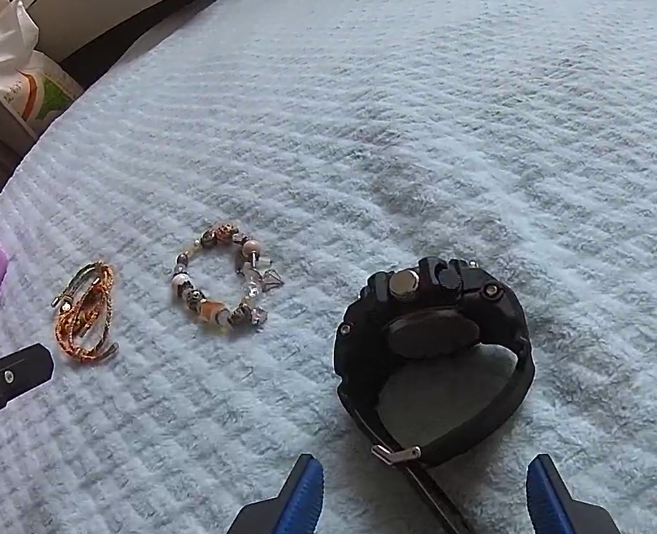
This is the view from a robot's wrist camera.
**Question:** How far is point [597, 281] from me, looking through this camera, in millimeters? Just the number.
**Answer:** 160

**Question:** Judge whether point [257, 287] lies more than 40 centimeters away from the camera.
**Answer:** No.

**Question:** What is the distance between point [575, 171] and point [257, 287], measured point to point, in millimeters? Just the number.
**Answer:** 175

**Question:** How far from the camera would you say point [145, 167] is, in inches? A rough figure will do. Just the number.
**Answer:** 14

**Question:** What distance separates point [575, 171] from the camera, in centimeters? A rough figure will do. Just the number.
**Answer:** 21

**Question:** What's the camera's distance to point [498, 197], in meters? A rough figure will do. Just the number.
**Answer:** 0.21

